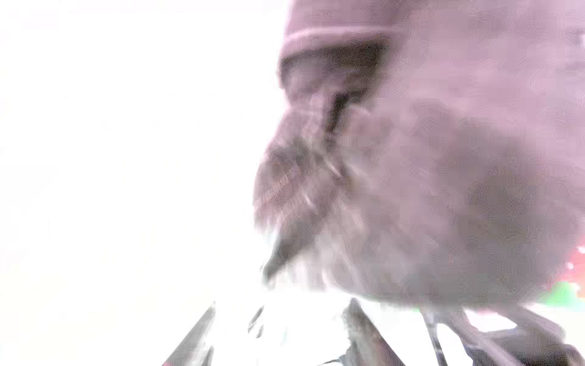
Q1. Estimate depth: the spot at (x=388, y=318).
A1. 8cm

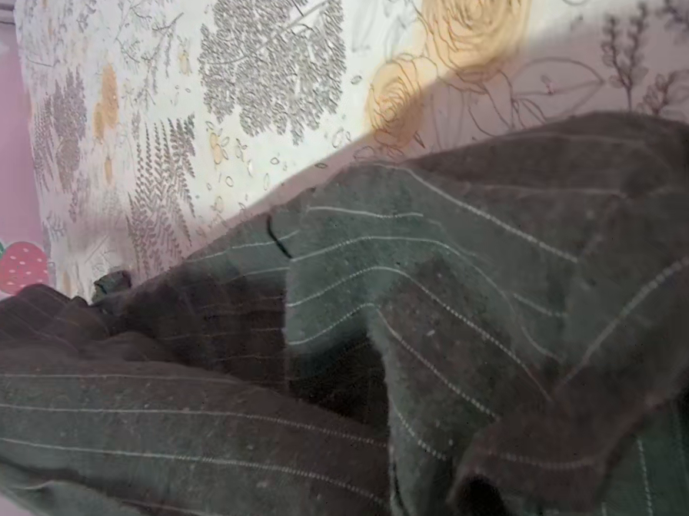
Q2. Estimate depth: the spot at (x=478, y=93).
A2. 13cm

